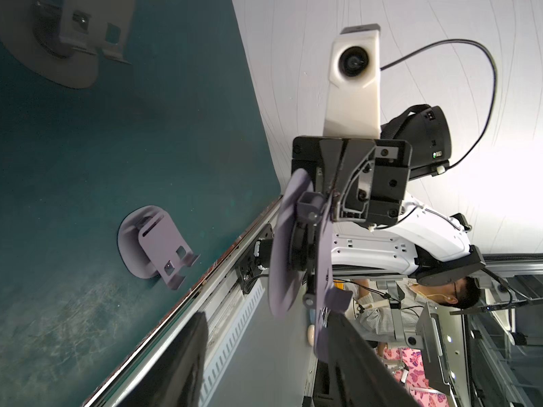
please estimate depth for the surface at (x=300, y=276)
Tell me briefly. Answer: The depth of the surface at (x=300, y=276) is 160 mm.
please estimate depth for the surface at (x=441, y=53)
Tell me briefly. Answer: The depth of the surface at (x=441, y=53) is 561 mm.
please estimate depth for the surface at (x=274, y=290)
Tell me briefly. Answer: The depth of the surface at (x=274, y=290) is 128 mm.
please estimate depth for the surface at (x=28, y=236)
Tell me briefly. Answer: The depth of the surface at (x=28, y=236) is 188 mm.
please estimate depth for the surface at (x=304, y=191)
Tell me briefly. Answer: The depth of the surface at (x=304, y=191) is 153 mm.
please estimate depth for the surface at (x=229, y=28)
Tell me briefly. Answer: The depth of the surface at (x=229, y=28) is 581 mm.
